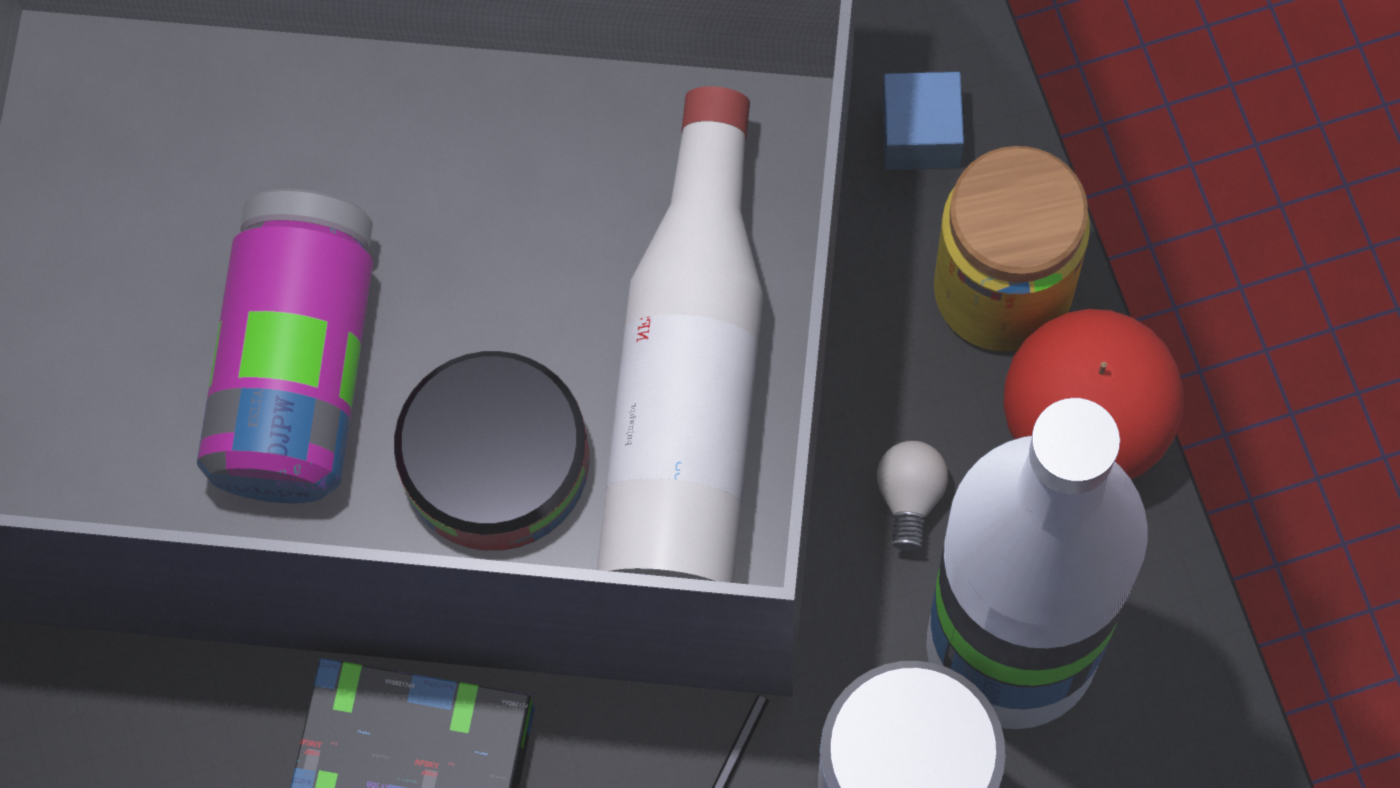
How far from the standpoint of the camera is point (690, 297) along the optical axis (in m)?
1.33

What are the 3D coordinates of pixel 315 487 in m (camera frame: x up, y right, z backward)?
(-0.041, -0.168, -1.331)

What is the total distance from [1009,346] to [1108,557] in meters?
0.25

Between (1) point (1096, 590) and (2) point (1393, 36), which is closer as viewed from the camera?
(1) point (1096, 590)

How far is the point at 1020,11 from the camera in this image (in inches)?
86.92

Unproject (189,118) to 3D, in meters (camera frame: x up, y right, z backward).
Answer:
(0.129, -0.240, -1.428)

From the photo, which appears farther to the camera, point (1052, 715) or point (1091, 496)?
point (1052, 715)

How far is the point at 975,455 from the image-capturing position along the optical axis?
137.0 centimetres

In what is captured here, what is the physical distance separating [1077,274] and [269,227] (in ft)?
1.17

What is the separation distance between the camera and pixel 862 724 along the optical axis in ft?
4.00

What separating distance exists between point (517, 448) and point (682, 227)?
12.2cm

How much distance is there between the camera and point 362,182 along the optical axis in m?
1.42

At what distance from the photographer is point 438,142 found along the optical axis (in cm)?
142.1

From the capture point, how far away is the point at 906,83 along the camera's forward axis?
1395mm

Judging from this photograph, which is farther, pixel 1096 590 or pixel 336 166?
pixel 336 166

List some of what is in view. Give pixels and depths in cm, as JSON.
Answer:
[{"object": "bulb", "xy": [911, 488], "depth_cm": 133.6}, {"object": "can", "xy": [492, 450], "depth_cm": 133.6}]

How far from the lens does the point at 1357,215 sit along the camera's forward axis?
215.2 cm

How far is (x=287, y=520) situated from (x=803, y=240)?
0.27m
